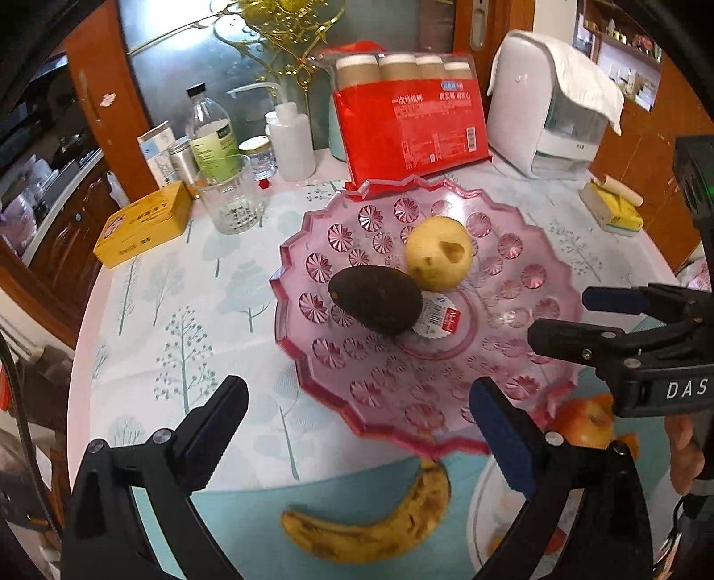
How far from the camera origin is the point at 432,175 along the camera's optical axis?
1.328ft

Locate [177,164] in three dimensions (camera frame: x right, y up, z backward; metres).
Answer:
(-0.295, 0.230, -0.343)

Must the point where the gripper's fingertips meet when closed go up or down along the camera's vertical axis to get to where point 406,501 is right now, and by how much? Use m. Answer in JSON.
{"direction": "down", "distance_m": 0.112}

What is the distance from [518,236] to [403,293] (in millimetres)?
154

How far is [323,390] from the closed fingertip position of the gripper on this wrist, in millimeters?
43

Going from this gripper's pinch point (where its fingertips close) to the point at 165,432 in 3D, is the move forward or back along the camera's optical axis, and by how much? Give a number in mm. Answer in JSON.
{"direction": "back", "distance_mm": 66}

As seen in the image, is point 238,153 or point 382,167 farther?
point 238,153

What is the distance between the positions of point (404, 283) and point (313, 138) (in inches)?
16.19

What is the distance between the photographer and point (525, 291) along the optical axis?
23.9 cm

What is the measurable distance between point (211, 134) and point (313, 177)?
18.0cm

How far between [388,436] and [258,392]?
5.36 inches

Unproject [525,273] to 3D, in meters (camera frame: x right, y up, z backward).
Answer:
(0.175, 0.030, -0.244)

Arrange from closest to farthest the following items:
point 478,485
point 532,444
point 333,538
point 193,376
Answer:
point 532,444, point 333,538, point 478,485, point 193,376

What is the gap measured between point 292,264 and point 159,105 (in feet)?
1.478

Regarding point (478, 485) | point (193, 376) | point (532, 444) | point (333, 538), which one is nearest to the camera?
point (532, 444)

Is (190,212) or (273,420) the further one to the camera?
(190,212)

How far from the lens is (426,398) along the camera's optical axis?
0.195m

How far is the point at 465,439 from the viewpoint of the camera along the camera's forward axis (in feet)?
0.471

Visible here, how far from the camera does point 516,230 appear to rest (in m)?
0.253

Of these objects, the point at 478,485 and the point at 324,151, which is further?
the point at 324,151

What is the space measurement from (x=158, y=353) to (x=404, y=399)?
0.266 metres

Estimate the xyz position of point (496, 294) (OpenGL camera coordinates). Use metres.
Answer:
(0.147, 0.008, -0.261)

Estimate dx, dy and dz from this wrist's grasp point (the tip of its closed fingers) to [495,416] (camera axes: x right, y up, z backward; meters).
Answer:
(0.050, -0.006, 0.048)

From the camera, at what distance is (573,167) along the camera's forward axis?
1.335 ft

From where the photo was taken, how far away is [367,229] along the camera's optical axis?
0.283 meters

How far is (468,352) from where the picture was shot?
0.239m

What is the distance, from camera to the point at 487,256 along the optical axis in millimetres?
274
